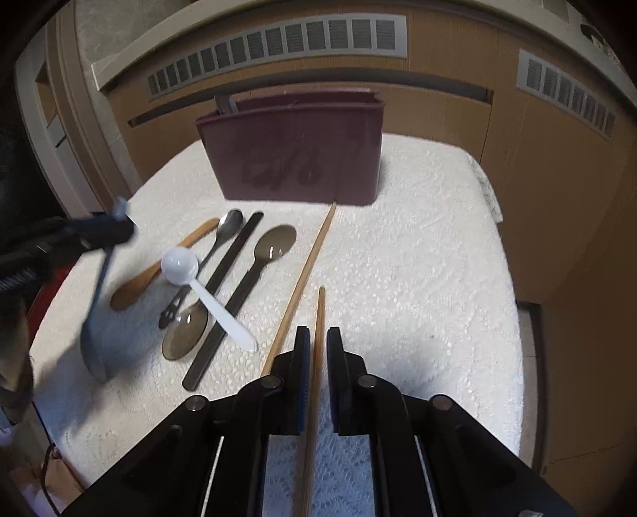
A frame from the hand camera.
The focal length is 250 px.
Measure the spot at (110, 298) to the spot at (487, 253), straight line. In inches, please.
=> 15.0 in
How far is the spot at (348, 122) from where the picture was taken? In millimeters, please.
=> 170 mm
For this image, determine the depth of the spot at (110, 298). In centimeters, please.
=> 19.2 cm
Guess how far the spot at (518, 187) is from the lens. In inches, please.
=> 13.5 in
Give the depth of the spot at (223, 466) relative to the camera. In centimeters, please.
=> 4.3 cm
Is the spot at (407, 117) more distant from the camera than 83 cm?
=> no
